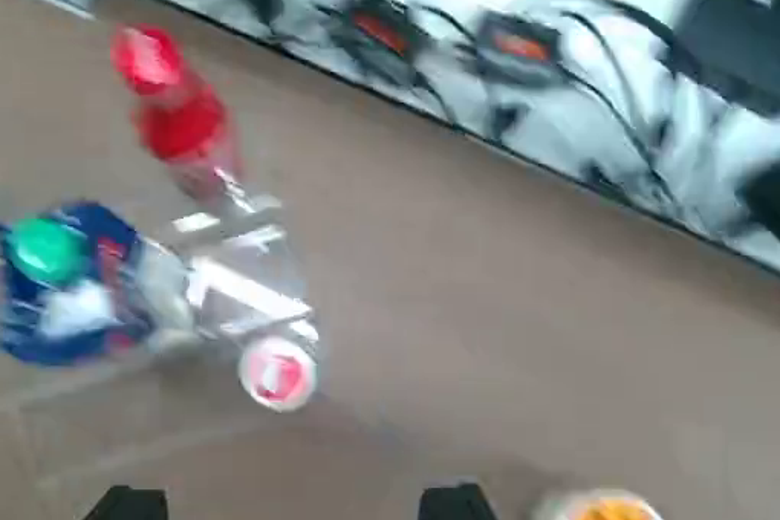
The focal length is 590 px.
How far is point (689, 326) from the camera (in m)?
0.61
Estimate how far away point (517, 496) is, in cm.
59.8
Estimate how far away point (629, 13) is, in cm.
60.2
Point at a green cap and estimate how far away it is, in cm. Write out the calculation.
Position in the image: (46, 247)
Opposite edges: (9, 232), (81, 268)
Apparent span = √((81 - 9)² + (268 - 232)²) = 80 px
Actual span ≈ 3.9 cm
Distance from the camera = focal length × actual span / apparent span = 590 × 3.9 / 80 = 28.8 cm
